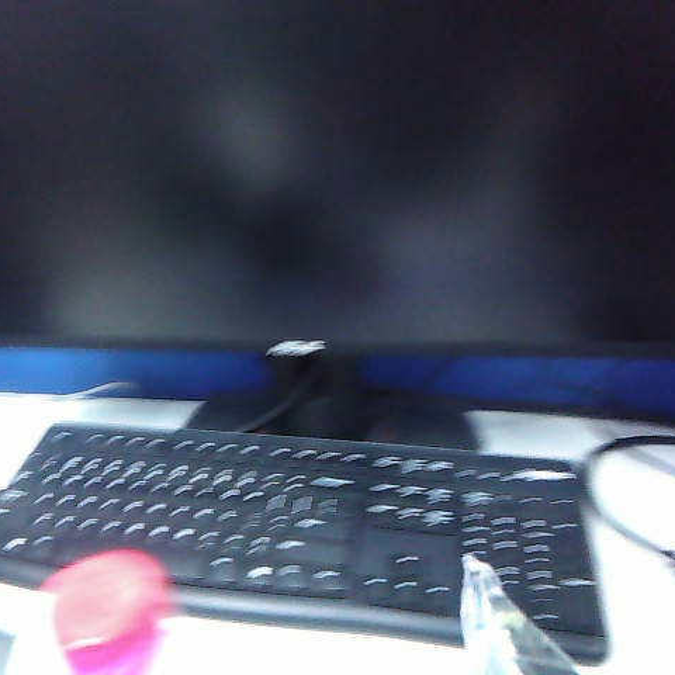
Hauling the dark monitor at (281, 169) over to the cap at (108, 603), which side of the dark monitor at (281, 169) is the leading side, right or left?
Left
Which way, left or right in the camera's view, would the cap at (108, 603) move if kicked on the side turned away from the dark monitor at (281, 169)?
Right
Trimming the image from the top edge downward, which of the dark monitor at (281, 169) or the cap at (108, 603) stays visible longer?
The cap
